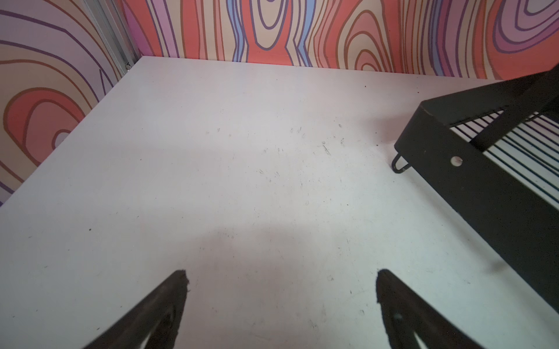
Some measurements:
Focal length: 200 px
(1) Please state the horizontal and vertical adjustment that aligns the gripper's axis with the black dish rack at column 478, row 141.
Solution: To line the gripper up with the black dish rack at column 478, row 141 in its own frame, it should move 15.4 centimetres to the right and 3.9 centimetres up.
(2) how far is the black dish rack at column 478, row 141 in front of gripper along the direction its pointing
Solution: 8.2 centimetres ahead.
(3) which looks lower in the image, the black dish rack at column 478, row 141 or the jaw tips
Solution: The jaw tips are lower in the image.
